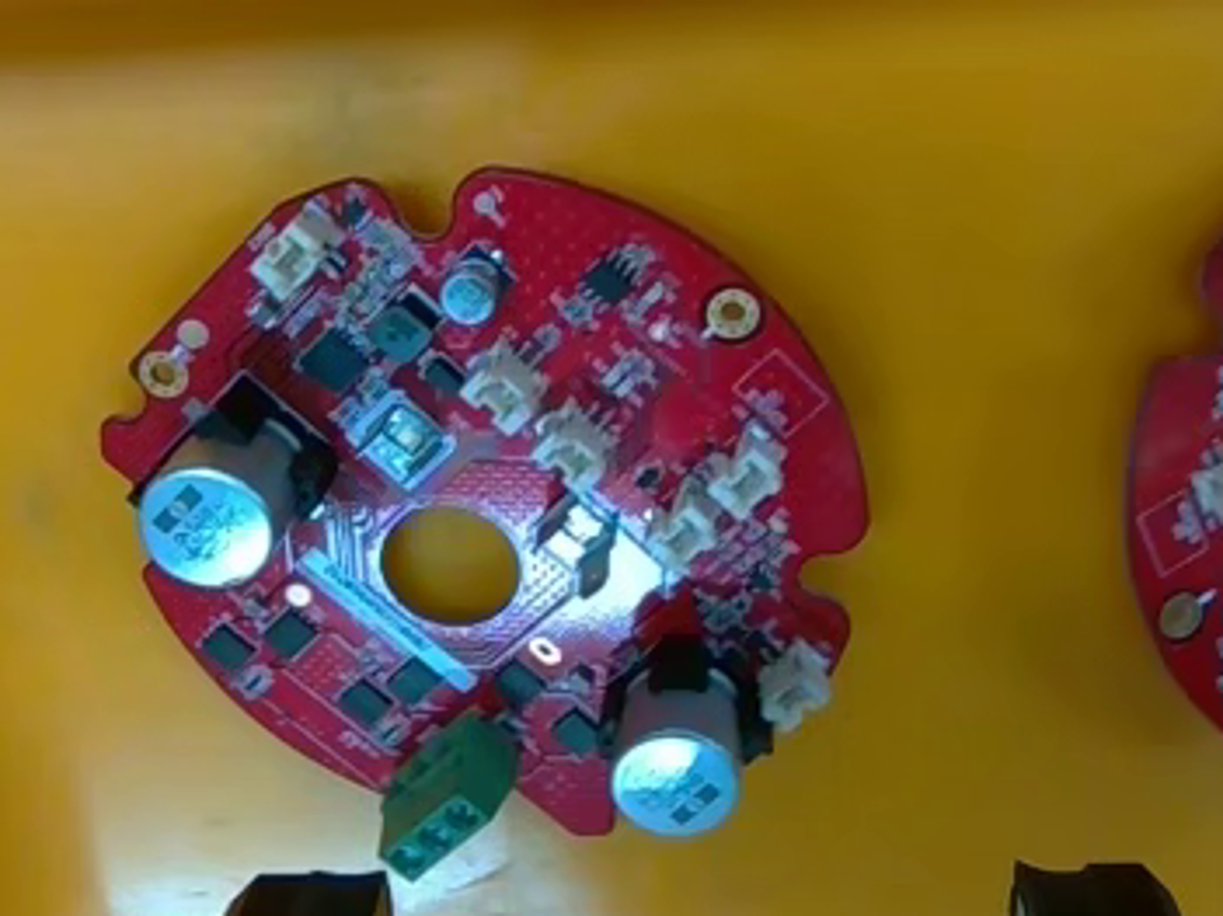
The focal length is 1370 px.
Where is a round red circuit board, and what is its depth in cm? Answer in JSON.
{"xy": [486, 545], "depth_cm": 17.8}
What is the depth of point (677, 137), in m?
0.170
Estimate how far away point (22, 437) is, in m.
0.172
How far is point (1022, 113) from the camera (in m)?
0.173
